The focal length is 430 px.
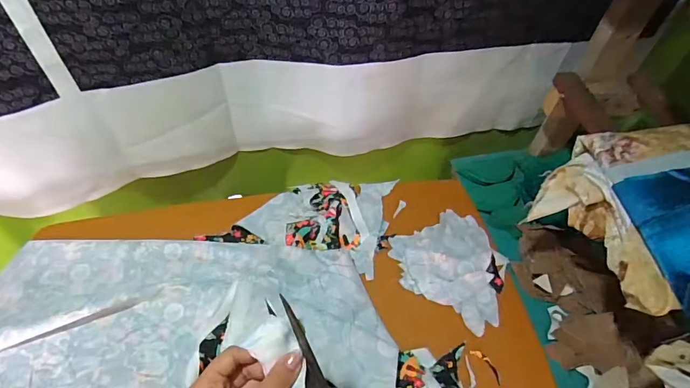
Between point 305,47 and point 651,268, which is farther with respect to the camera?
point 305,47

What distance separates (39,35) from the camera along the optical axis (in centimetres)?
59.7

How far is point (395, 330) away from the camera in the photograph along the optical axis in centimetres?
63.0

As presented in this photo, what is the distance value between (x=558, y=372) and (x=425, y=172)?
20.71 inches

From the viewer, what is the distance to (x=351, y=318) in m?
0.607

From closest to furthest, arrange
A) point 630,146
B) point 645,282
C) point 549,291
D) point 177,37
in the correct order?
point 645,282 < point 630,146 < point 177,37 < point 549,291

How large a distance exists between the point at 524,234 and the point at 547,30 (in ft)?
1.273

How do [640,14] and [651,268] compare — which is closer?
[651,268]

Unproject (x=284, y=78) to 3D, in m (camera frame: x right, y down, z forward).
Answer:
(-0.112, -0.215, 0.791)

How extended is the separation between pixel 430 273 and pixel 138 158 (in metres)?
0.592

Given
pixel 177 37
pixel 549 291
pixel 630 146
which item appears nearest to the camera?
pixel 630 146

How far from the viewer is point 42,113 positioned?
67.6 centimetres

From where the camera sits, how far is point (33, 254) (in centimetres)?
65.4

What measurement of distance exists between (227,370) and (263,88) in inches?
23.04

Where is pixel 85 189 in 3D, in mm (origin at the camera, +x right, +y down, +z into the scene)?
(-502, -9, 823)

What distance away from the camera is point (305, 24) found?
690 millimetres

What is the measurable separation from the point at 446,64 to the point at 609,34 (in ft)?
0.901

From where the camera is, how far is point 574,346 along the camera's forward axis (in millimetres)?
731

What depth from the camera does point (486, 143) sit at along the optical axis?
1.050m

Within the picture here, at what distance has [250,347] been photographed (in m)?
0.345

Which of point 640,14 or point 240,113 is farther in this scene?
point 240,113

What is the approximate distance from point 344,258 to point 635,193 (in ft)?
1.292

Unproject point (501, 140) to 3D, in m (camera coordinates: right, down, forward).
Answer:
(0.385, -0.132, 1.046)
